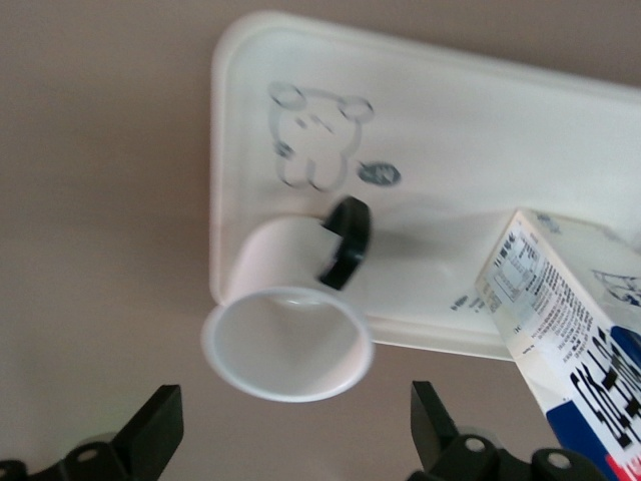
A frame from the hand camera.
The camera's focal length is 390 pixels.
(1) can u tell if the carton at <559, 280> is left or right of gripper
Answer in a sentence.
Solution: With the gripper as reference, the carton at <559, 280> sits to the right.
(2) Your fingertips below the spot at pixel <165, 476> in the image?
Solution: No.
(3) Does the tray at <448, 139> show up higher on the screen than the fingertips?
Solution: Yes.
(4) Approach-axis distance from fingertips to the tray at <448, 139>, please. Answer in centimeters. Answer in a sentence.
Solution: Along the gripper's pointing direction, the tray at <448, 139> lies ahead of the fingertips by 8.6 cm.
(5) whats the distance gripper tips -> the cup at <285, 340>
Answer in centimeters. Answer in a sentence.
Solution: Right now, the cup at <285, 340> is 12.4 cm from the gripper tips.
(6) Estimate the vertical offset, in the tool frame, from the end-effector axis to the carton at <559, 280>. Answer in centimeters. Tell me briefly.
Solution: You'd move 3.8 cm up.
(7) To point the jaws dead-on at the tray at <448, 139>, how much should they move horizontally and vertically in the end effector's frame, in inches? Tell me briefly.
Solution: Move 3.4 in to the right and 4.7 in up.
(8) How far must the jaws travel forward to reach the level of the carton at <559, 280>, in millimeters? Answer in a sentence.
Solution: Along the tool axis, the carton at <559, 280> sits beyond the tool tip by 56 mm.
